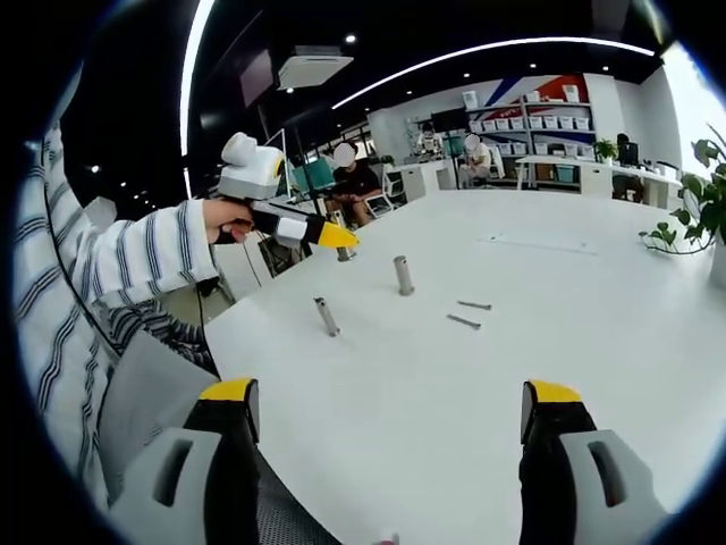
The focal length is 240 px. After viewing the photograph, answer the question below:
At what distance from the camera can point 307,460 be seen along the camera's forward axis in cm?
18.0

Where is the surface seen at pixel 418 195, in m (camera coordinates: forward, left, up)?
(3.408, -0.584, 1.220)

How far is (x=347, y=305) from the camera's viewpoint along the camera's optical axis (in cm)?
42.0

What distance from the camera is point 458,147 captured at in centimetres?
355.2

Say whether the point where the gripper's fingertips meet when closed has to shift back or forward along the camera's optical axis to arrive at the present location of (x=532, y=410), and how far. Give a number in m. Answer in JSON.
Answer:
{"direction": "back", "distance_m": 0.027}

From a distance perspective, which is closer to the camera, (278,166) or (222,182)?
(222,182)

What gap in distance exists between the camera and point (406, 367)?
0.882 ft

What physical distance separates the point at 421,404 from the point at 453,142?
4299mm

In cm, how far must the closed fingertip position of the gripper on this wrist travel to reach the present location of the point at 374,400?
13.2

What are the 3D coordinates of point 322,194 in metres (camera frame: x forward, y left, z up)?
(2.082, 0.518, 0.765)

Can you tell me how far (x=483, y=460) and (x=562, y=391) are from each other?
10.1 cm

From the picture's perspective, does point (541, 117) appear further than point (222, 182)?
Yes

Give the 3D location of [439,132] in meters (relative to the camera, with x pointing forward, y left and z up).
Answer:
(3.341, -0.998, 2.391)

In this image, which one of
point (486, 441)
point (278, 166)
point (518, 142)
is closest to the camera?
point (486, 441)

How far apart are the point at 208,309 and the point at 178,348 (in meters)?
2.352

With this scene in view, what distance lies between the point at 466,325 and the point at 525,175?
5064 millimetres

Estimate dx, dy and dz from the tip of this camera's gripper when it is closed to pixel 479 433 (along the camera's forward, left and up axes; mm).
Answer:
(45, -87, -79)

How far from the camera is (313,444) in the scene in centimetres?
19.7

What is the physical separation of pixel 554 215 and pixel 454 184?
359.9 centimetres

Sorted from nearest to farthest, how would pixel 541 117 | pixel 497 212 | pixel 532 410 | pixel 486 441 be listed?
pixel 532 410
pixel 486 441
pixel 497 212
pixel 541 117

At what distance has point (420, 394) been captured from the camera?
0.229 metres

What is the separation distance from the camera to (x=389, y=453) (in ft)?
0.578

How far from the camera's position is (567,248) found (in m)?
0.391

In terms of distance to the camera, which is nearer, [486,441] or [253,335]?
[486,441]

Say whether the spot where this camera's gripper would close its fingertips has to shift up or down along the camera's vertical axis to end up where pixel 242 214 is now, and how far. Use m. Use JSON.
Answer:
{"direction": "up", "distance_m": 0.134}

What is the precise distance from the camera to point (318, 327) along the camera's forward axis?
0.384 metres

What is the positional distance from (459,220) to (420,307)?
16.51 inches
